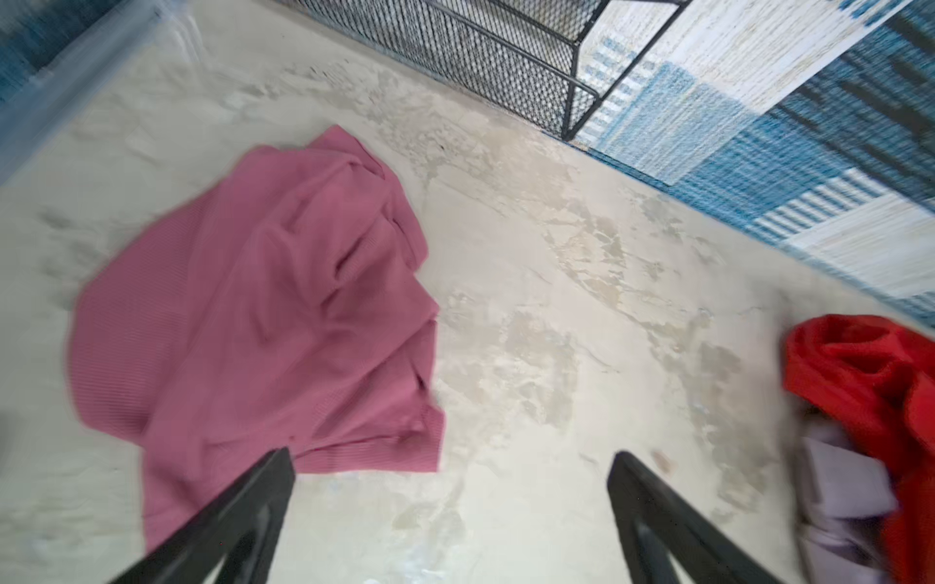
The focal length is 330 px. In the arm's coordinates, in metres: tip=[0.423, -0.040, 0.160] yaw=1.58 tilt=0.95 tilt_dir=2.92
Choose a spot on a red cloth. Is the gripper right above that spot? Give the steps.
Red cloth: at (254, 327)
Where the gripper would land: (382, 460)
Gap right in the picture ≈ -0.080 m
Gap up in the picture ≈ 0.063 m
Picture right, in the arm's axes = (cos(yaw), sin(yaw)) = (cos(1.58), sin(1.58)) = (-0.009, 1.000)
Picture up, in the arm's axes = (-sin(yaw), cos(yaw)) = (-1.000, -0.009)
Move = gap right × picture right + gap up × picture up = -0.080 × (-0.009, 1.000) + 0.063 × (-1.000, -0.009) = (-0.062, -0.081) m
Goal = tip + move = (0.423, -0.040) + (-0.062, -0.081) = (0.361, -0.121) m
Distance to move = √((-0.062)² + (-0.081)²) = 0.102 m
Lined up (within 0.02 m)? 0.102 ≥ 0.02, so no
